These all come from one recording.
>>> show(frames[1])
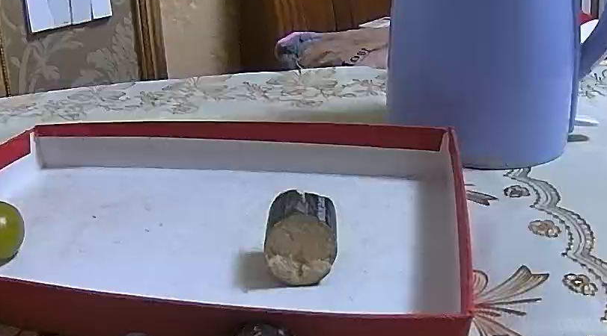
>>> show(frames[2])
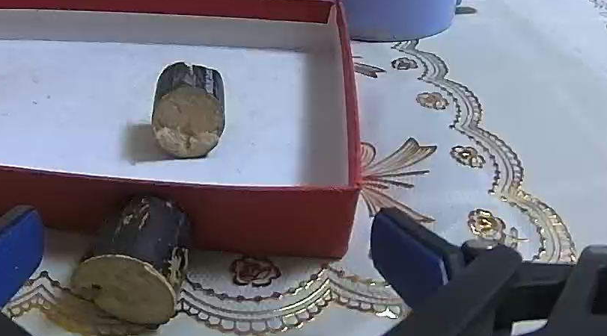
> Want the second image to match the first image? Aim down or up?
up
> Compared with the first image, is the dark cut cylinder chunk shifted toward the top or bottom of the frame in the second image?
top
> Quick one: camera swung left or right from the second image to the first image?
left
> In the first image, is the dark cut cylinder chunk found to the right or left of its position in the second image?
right
